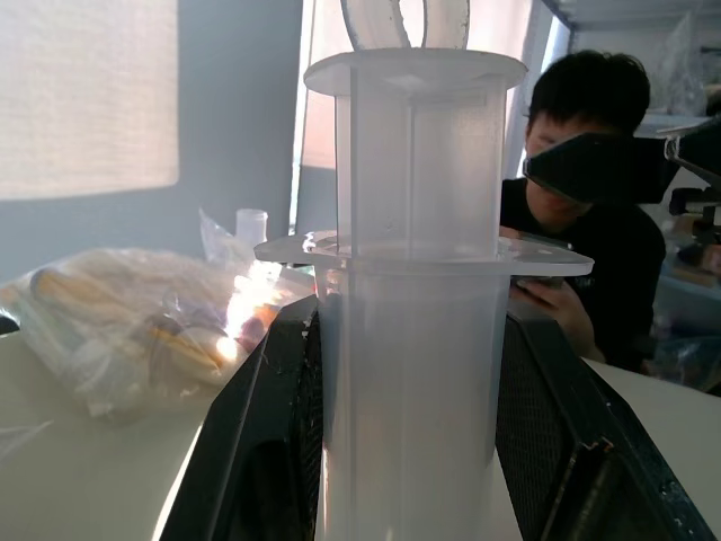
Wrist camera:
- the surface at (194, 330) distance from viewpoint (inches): 17.9
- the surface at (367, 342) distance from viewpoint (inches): 3.2
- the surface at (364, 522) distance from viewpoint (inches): 3.6
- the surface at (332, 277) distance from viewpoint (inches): 3.2
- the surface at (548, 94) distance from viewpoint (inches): 32.5
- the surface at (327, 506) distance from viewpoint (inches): 3.5
